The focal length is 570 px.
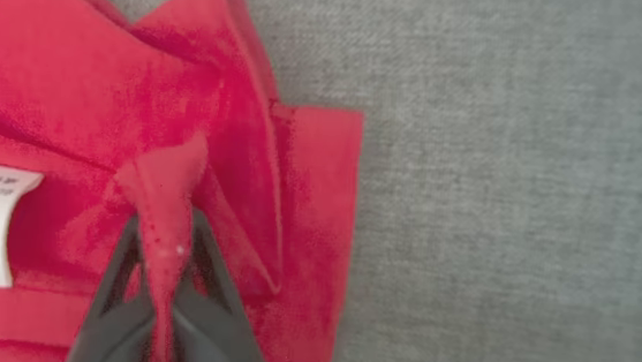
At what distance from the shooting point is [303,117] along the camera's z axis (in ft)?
0.358

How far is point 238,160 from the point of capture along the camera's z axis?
107 mm

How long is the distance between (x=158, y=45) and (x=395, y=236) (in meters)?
0.060

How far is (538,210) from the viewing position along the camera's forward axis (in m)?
0.120

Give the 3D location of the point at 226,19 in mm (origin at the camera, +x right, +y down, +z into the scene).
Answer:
(-16, -29, 101)

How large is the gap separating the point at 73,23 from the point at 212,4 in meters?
0.029

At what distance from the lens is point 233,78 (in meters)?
0.104

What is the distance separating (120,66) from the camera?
0.341ft

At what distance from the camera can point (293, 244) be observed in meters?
0.113

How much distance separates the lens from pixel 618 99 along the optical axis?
11.6 centimetres

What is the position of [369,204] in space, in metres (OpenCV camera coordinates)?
(0.009, 0.005, 0.122)

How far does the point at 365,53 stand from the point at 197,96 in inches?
1.35

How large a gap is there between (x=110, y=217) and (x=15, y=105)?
0.106ft

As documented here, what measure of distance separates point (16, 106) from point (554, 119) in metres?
0.104

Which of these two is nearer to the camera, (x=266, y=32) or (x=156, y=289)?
(x=156, y=289)

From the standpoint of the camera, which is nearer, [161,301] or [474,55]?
[161,301]

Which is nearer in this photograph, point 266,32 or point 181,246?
point 181,246

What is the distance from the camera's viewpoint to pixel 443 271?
0.123 m

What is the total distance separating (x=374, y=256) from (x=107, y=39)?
2.69 inches

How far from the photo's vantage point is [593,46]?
0.378 feet

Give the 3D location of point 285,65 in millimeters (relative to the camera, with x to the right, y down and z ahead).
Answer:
(-7, -23, 117)
